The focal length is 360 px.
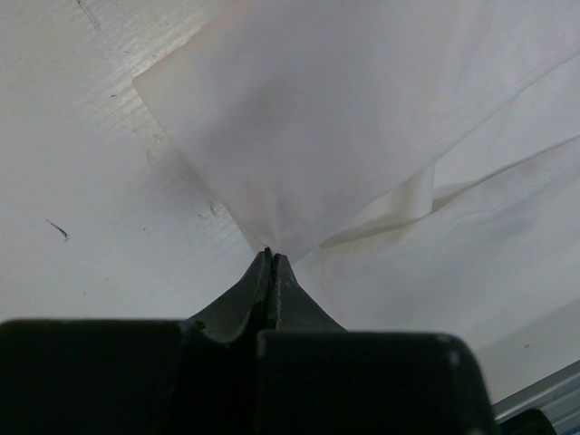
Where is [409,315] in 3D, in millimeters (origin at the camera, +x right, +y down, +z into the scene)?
(81, 65, 238)

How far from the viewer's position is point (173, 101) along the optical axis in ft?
0.540

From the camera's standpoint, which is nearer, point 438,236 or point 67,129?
point 67,129

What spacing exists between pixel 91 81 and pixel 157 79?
2.8 cm

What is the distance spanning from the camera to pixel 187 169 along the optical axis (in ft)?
0.586

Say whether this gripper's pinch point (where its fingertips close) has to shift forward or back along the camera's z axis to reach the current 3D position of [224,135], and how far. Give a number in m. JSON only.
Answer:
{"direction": "forward", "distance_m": 0.025}

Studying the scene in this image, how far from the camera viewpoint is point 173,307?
212 millimetres

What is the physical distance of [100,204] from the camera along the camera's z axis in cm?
18.0

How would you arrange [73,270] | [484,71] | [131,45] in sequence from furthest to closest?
[73,270]
[484,71]
[131,45]

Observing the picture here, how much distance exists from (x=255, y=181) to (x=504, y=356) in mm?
234

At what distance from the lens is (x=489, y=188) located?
0.202 m

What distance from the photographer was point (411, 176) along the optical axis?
192 mm

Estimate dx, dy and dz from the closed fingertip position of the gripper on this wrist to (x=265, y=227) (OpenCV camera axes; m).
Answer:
(-0.007, -0.013, 0.047)

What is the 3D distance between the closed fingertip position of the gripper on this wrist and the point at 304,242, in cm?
5.6

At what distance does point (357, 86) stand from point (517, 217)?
130 mm

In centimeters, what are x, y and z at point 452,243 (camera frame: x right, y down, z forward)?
(10.1, 1.4, 21.7)

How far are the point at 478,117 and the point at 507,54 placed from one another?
31 mm

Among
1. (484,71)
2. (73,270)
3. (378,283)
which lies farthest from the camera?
(378,283)

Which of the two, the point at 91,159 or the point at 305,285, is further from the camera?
the point at 305,285

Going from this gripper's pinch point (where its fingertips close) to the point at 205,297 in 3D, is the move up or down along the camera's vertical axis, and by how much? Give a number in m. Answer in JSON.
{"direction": "down", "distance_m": 0.029}

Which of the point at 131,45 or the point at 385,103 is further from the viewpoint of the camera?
the point at 385,103

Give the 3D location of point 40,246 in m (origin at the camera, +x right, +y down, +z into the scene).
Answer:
(-0.132, 0.014, 0.186)

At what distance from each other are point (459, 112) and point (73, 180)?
0.197m

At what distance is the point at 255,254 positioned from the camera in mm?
204

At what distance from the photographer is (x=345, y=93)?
172mm

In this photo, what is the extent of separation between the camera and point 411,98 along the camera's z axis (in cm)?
17.5

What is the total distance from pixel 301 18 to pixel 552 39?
0.123 metres
